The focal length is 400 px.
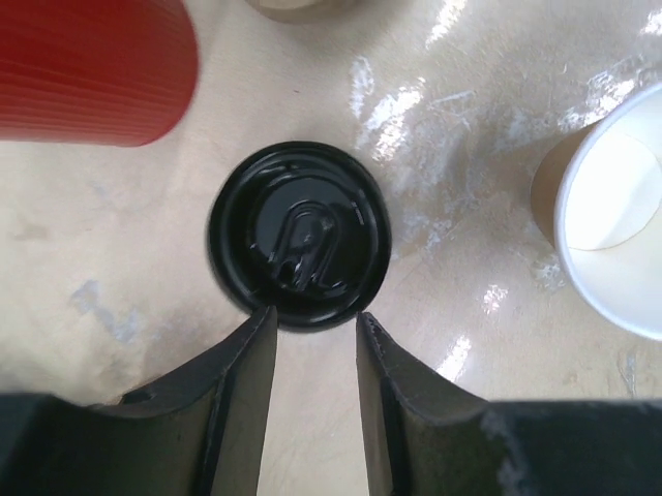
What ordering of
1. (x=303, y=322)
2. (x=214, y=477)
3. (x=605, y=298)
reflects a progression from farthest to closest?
1. (x=303, y=322)
2. (x=605, y=298)
3. (x=214, y=477)

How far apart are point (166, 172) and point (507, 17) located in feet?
0.707

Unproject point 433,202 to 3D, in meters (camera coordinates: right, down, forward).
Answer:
(0.055, -0.028, 0.230)

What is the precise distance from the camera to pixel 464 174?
0.731 ft

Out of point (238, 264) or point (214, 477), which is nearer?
point (214, 477)

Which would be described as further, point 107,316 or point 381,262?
point 107,316

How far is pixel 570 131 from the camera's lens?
8.19 inches

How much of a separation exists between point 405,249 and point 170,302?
0.166 metres

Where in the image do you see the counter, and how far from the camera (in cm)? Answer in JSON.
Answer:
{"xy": [124, 269], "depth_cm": 28.1}

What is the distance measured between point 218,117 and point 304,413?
0.203 meters

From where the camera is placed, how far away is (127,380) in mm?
302

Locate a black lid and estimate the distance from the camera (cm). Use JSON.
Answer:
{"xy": [299, 236], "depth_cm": 20.5}

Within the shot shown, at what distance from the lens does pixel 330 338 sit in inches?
10.28

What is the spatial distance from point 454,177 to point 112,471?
8.35 inches

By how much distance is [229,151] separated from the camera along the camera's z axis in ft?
0.811

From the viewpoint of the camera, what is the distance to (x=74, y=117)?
182 millimetres

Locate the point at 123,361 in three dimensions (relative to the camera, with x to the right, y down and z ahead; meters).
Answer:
(-0.160, 0.082, 0.299)

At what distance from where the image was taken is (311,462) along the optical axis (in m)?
0.285

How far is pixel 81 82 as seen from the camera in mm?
169
